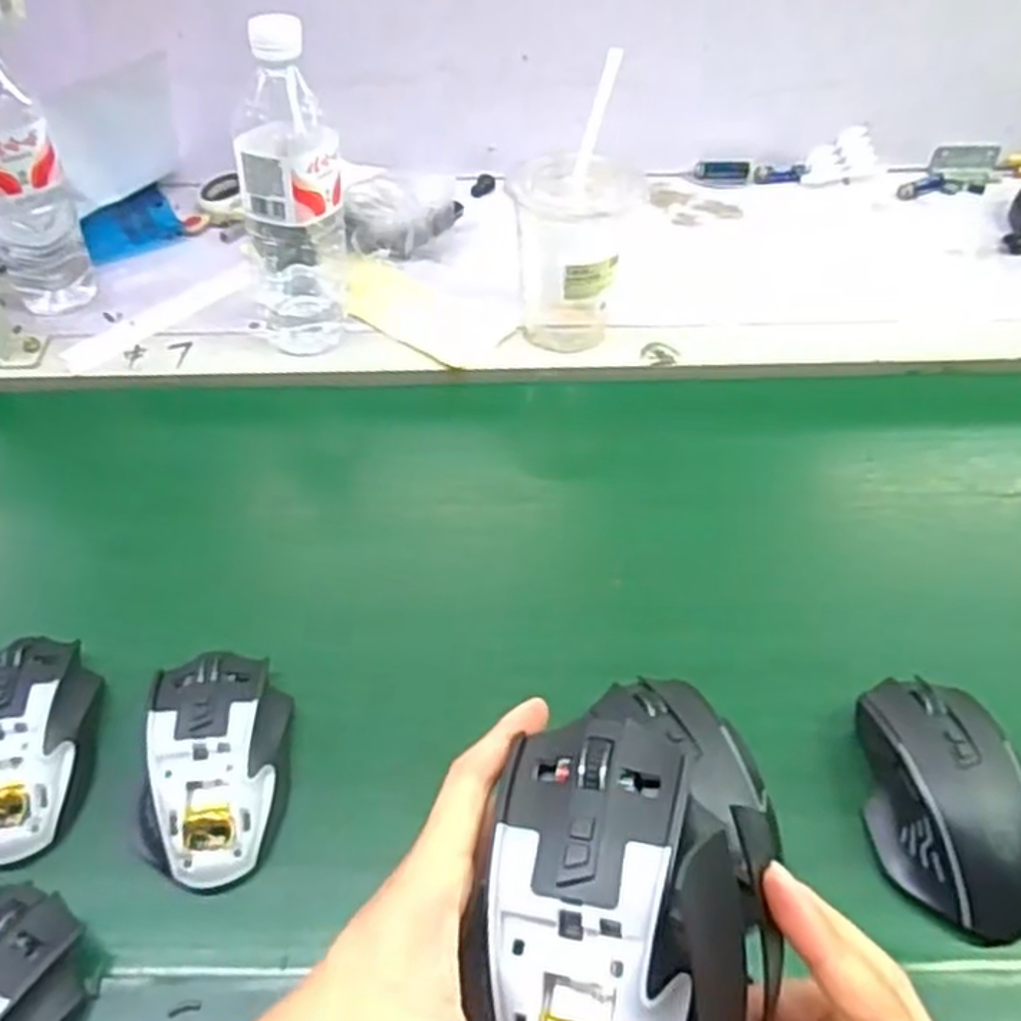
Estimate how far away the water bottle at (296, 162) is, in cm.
65.4
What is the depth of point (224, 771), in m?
0.435
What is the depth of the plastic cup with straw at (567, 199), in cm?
66.5
